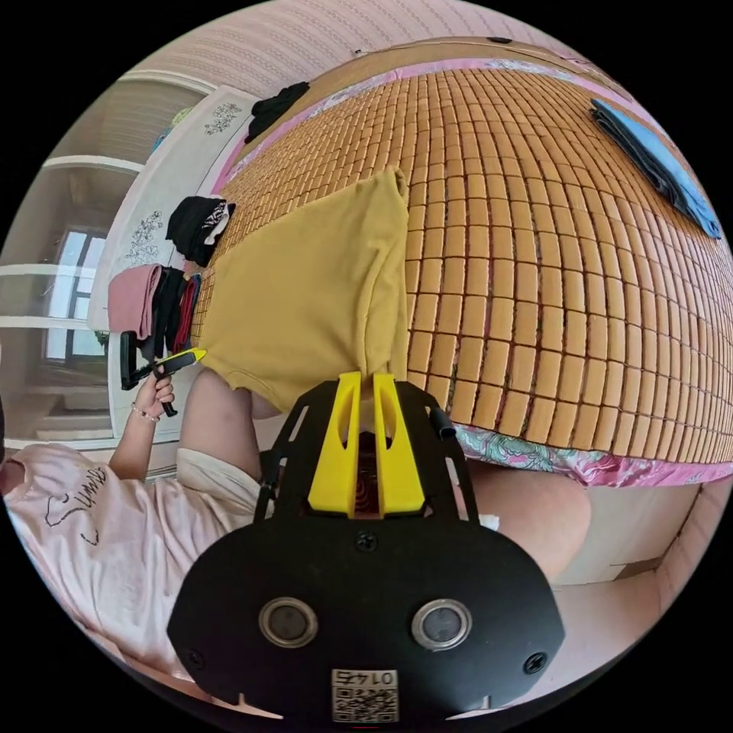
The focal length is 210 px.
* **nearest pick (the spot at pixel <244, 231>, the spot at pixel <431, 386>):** spot at pixel <431, 386>
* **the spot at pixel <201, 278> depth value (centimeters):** 62.7
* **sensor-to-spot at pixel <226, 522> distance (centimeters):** 25.3
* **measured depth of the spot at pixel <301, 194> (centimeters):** 33.4
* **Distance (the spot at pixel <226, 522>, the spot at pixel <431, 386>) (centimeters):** 37.6
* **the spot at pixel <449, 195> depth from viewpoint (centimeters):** 19.6
